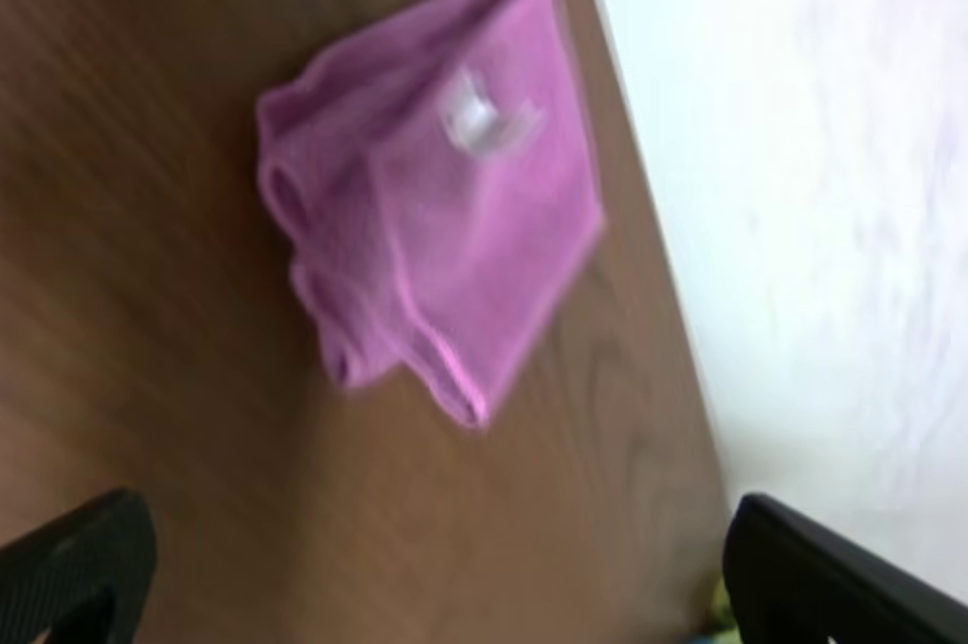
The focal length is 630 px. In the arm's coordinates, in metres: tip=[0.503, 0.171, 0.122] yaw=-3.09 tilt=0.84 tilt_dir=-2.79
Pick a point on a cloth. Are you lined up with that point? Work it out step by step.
Cloth: at (426, 175)
Where the gripper would land if it went straight down: (96, 340)
Offset right in the image ≈ 0.097 m
Offset up in the image ≈ 0.048 m
Image right, in the arm's axes = (cos(yaw), sin(yaw)) = (cos(-3.09), sin(-3.09)) = (-0.999, -0.052)
Image up, in the arm's axes = (-sin(yaw), cos(yaw)) = (0.052, -0.999)
Move = offset right × image right + offset up × image up = 0.097 × (-0.999, -0.052) + 0.048 × (0.052, -0.999) = (-0.094, -0.053) m
Goal = tip + move = (0.503, 0.171) + (-0.094, -0.053) = (0.409, 0.118) m
Distance to move = √((-0.094)² + (-0.053)²) = 0.108 m
Lined up (within 0.02 m)? 0.108 ≥ 0.02, so no
